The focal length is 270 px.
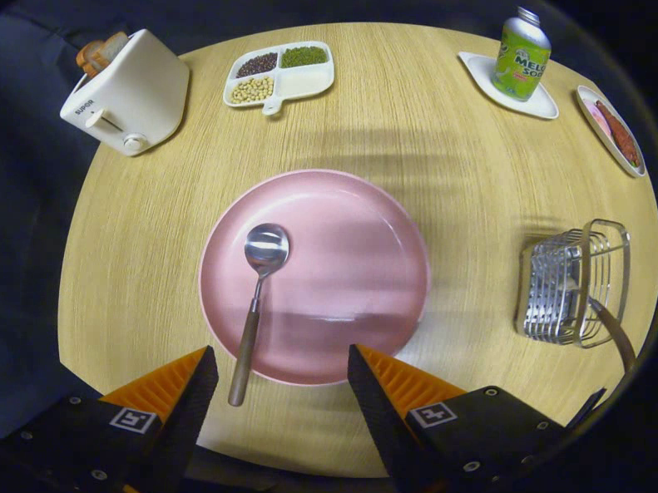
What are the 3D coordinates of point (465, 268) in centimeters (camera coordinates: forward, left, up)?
(23.4, -12.9, -2.3)

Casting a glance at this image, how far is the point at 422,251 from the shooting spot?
216mm

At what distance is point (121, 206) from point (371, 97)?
15.55 inches

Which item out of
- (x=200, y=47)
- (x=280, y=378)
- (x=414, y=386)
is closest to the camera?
(x=414, y=386)

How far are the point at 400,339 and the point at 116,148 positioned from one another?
0.458 meters

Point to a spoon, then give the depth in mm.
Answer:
(258, 299), 233 mm

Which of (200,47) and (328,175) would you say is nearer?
(328,175)

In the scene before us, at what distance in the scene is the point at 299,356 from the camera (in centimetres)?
23.0

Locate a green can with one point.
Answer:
(521, 56)

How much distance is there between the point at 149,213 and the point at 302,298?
247 millimetres

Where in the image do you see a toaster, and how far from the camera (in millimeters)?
(127,95), 214 millimeters

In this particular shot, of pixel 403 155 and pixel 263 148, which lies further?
pixel 263 148

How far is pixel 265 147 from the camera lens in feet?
0.962

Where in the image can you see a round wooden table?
(406, 124)

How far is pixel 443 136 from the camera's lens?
258 millimetres

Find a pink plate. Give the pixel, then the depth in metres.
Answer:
(356, 264), 0.244 metres

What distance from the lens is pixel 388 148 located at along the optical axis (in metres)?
0.267

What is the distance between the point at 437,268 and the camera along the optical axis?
239mm

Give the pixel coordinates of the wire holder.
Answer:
(572, 285)

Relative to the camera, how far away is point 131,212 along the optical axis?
31.3cm

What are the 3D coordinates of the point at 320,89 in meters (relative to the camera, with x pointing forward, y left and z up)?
(0.278, 0.001, 0.216)

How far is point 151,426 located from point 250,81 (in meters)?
0.423

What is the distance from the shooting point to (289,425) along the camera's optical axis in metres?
0.228
